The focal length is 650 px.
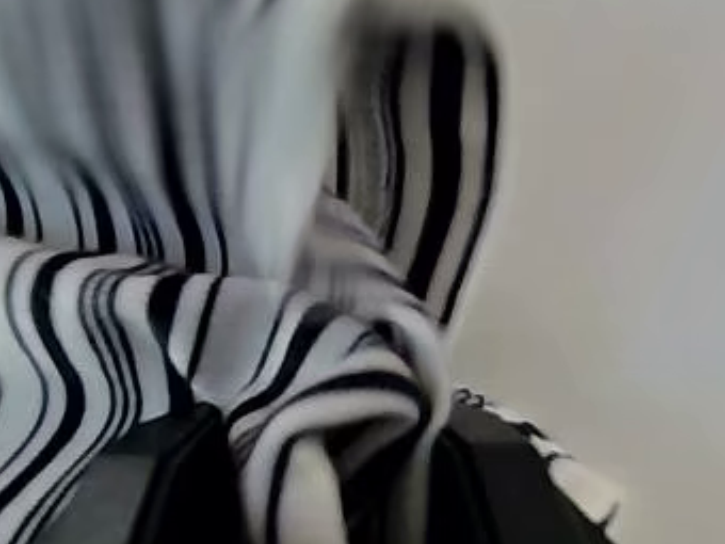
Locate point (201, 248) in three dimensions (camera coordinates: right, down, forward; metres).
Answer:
(-0.027, -0.004, 0.107)

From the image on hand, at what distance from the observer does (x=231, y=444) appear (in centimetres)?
7.8

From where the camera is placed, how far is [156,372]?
100mm

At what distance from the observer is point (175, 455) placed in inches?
2.70

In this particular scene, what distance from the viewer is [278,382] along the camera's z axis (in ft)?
0.28

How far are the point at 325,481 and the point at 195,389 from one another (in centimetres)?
2.9

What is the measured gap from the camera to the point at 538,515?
6.5 centimetres

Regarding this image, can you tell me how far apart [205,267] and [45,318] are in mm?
29

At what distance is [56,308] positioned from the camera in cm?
10.7

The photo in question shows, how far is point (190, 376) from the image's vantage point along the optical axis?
93 millimetres

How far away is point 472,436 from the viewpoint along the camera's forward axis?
0.07 meters

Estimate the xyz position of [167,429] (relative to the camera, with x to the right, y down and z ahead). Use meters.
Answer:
(-0.023, 0.018, 0.073)

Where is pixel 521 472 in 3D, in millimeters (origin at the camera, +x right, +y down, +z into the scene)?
(17, 22, 69)

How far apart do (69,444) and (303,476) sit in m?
0.05

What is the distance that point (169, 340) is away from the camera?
9.7 centimetres
